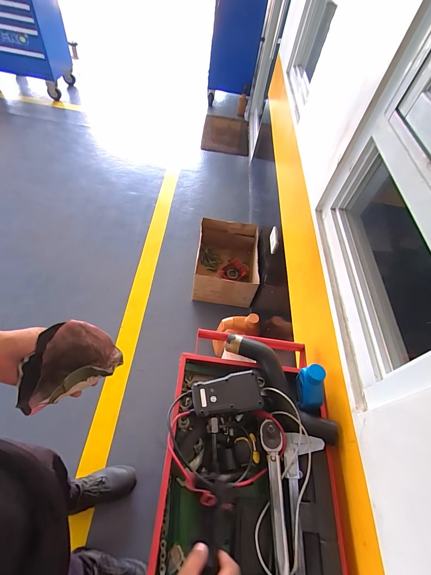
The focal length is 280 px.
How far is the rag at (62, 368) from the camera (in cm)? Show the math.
Opposite edges: (16, 406), (122, 354)
True span ≈ 19.5 cm
Span in pixels = √((122 - 16)² + (406 - 354)²) = 118 px
Depth = focal length · true span / span in pixels = 280 · 19.5 / 118 = 46.3 cm
